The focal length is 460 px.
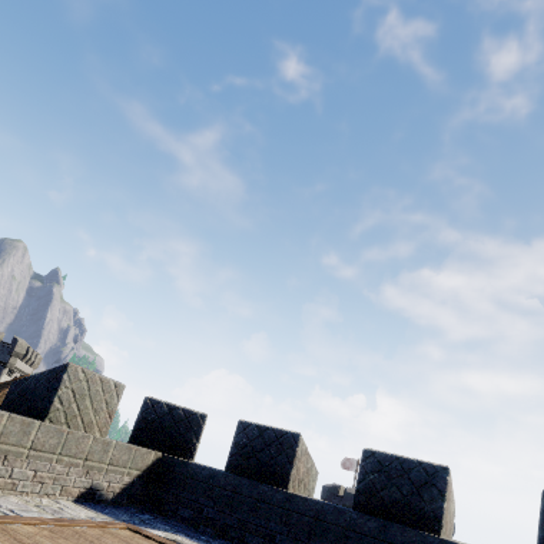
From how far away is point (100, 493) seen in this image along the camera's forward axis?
24.4 feet

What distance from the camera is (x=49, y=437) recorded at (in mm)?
6648

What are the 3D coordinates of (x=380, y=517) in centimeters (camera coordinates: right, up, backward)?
(165, -382, -674)

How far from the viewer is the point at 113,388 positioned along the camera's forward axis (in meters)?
8.03

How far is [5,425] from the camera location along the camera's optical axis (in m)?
6.09

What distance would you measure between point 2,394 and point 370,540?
1114 inches

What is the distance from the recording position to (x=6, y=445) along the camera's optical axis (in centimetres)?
610

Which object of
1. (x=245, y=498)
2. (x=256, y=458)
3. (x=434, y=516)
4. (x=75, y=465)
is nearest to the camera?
(x=434, y=516)

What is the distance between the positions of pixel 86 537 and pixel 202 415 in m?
4.46

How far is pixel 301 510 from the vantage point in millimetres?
7034

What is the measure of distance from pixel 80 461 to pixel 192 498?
6.96 feet

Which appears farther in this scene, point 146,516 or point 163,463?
point 163,463

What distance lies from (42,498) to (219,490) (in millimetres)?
2848

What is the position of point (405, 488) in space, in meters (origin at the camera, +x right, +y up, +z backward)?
(2.05, -3.38, -6.79)

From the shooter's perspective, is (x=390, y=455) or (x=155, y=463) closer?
(x=390, y=455)

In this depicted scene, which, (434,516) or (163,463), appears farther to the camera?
(163,463)

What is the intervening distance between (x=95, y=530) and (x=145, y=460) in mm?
2844

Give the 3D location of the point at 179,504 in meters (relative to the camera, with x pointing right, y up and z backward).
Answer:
(-1.69, -4.30, -8.01)

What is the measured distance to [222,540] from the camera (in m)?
7.26

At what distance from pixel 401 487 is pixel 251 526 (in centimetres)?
254

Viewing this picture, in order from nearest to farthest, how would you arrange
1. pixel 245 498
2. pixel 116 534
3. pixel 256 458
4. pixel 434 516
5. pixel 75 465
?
pixel 116 534, pixel 434 516, pixel 75 465, pixel 245 498, pixel 256 458

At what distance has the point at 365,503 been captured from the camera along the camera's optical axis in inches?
273

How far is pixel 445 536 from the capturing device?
6604 mm
